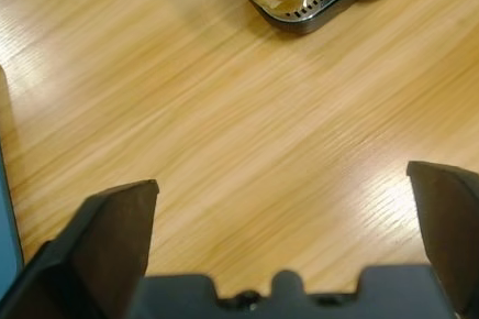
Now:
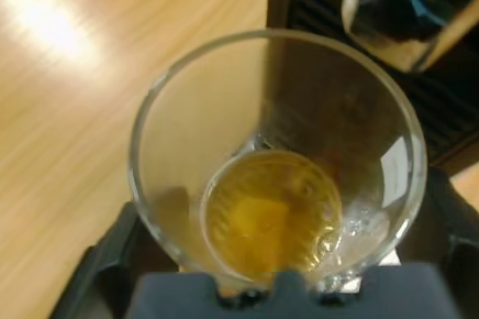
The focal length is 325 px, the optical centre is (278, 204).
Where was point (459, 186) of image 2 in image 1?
[429, 0]
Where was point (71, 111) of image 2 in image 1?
out of view
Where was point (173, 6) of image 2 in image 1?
out of view
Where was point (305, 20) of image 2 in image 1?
out of view
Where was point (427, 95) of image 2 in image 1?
out of view
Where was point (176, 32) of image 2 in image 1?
out of view
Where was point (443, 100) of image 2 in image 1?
out of view
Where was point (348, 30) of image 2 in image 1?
out of view
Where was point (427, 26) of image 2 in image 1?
out of view
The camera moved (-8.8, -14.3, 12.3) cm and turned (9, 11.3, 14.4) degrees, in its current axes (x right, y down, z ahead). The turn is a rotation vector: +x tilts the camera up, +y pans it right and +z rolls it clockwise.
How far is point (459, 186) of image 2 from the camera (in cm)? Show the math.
Same point in image 1: (429, 0)
Lens distortion: small
Corrected for the turn = (429, 0) rotated by (-9, -11.3, -14.4) degrees = (307, 54)
Disparity in x = 307 - 459 = -152 px
Pixels from centre = 307 - 278 = 29 px
Depth = (focal length * move right - pixels from centre * move ahead) / disparity = (325 * (-8.8) - 29 * 12.3) / (-152) = (-2860 - 356.7) / (-152) = -3216.7 / (-152) = 21.2 cm
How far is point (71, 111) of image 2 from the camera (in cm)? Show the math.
Same point in image 1: out of view, so can't triangulate
Depth ≈ 18.8 cm
